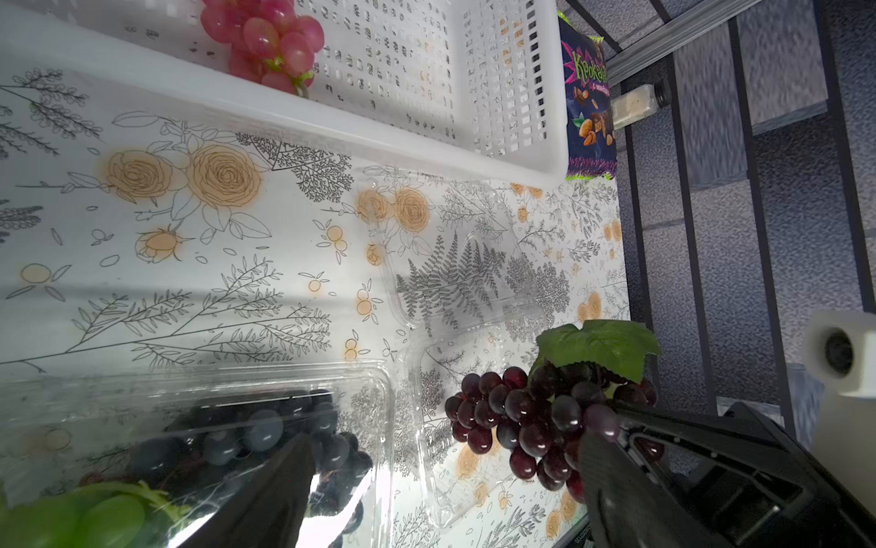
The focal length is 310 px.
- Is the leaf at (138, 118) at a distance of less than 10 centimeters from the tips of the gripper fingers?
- no
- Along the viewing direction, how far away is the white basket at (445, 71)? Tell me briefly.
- I'd say 33.4 centimeters.
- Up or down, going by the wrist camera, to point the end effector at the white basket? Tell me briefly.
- In the picture, up.
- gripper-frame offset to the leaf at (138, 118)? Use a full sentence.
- It's 17.9 centimeters left, 8.2 centimeters up and 13.7 centimeters forward in the gripper's frame.
